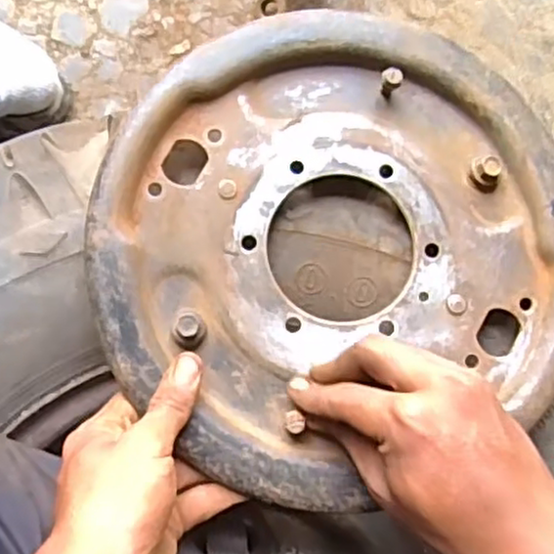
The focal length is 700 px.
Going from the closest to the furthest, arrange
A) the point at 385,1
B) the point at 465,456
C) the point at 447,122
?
the point at 465,456 → the point at 447,122 → the point at 385,1

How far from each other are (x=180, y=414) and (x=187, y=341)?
47 millimetres

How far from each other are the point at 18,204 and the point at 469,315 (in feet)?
0.972

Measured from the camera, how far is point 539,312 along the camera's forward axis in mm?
434

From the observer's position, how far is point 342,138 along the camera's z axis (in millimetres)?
438

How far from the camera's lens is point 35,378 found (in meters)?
0.452

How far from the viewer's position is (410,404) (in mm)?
335

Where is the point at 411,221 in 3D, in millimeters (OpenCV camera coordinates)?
(84, -35, 438)

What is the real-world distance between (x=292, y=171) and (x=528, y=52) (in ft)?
1.145

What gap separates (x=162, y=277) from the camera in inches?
16.59

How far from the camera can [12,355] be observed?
0.446 metres

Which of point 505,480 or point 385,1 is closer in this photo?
point 505,480

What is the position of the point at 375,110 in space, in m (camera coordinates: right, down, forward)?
(0.063, -0.108, 0.448)

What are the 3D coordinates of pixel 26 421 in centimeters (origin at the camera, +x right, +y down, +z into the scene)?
(-16.5, 9.5, 46.0)

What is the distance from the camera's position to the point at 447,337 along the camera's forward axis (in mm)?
429

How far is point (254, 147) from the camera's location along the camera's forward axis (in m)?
0.432

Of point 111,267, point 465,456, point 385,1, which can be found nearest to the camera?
point 465,456

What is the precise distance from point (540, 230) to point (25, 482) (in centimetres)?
33.2

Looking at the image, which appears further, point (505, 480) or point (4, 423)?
point (4, 423)

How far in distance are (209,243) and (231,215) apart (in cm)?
2.2

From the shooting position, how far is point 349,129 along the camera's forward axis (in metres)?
0.438

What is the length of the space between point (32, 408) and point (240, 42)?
27.1cm

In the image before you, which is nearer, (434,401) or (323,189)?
(434,401)
